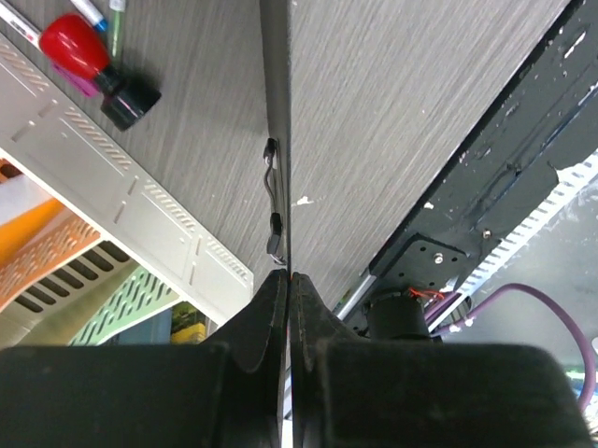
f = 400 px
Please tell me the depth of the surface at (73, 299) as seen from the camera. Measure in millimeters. 439 millimeters
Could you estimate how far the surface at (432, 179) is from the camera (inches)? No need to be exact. 15 inches
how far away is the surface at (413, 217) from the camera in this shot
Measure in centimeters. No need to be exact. 40 centimeters
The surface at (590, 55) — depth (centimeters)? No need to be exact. 30 centimeters
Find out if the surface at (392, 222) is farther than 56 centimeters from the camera No
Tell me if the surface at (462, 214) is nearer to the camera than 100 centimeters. Yes
